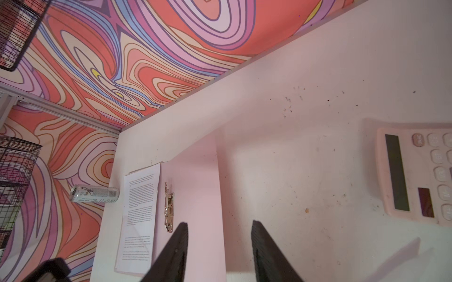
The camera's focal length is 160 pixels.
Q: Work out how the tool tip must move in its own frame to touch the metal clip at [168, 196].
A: 14.6 centimetres left, 27.6 centimetres down, 30.5 centimetres forward
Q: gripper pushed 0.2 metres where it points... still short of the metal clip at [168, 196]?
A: yes
